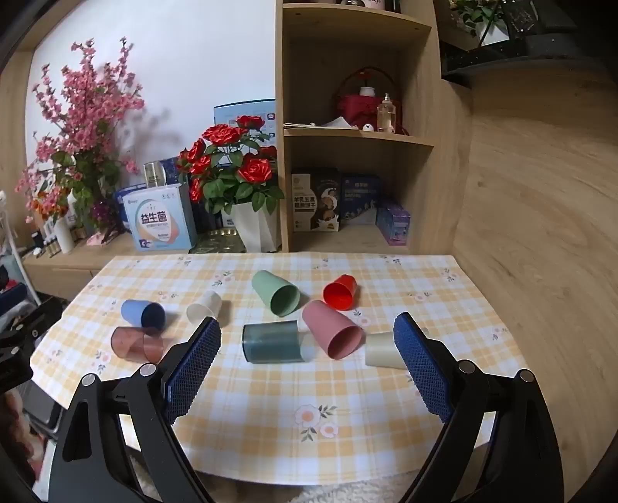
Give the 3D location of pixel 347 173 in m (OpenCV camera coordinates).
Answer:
(0.167, -0.332, 0.904)

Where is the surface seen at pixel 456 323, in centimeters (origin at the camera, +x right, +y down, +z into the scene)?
(33.5, 14.6, 43.7)

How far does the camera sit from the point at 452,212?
0.626 m

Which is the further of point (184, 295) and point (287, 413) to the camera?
point (184, 295)

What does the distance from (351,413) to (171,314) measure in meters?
0.428

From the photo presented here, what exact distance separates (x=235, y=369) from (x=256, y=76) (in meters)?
0.981

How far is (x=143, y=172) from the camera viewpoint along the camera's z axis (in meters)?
0.865

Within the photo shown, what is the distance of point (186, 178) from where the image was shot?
74.0 centimetres

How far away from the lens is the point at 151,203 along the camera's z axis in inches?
27.82

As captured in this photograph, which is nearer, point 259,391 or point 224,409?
point 224,409

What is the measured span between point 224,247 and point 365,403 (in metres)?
0.682

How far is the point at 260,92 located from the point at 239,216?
0.547 m

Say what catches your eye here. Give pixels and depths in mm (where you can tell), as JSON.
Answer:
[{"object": "flower pot", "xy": [257, 228], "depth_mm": 683}, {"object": "red cup", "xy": [340, 292], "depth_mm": 512}, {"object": "table", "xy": [270, 445], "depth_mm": 250}, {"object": "grey clear cup", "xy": [271, 343]}, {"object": "pink cup", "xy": [333, 329], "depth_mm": 364}]

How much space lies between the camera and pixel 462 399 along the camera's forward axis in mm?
52

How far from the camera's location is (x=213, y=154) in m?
0.519

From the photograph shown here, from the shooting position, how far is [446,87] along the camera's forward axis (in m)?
0.442

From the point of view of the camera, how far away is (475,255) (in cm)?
55.4

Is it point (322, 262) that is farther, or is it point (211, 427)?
point (322, 262)
